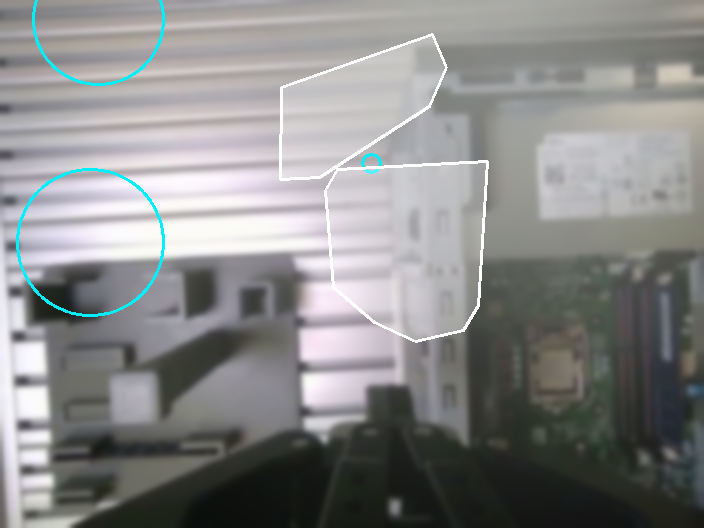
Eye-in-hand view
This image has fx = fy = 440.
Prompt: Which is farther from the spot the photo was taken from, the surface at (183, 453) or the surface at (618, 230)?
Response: the surface at (183, 453)

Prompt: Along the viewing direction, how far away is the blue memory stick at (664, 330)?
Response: approximately 341 mm

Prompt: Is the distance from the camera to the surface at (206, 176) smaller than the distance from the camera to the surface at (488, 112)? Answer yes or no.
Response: no

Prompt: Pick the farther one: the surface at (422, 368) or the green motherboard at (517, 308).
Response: the green motherboard at (517, 308)

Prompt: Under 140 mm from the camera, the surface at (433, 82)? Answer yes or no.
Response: no

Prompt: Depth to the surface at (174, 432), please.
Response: approximately 372 mm

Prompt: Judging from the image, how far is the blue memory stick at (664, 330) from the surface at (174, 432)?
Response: approximately 413 mm

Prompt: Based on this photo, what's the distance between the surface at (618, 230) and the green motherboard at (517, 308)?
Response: approximately 152 mm

